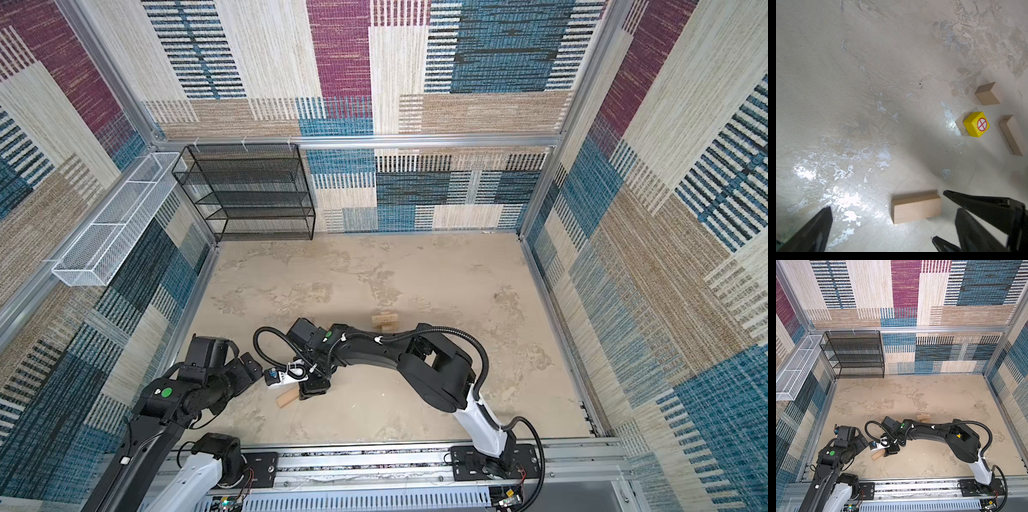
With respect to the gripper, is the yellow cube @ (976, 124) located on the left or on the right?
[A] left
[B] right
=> [B]
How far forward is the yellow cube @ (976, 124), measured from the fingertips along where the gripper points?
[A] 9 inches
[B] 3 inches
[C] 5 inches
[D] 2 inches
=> [C]
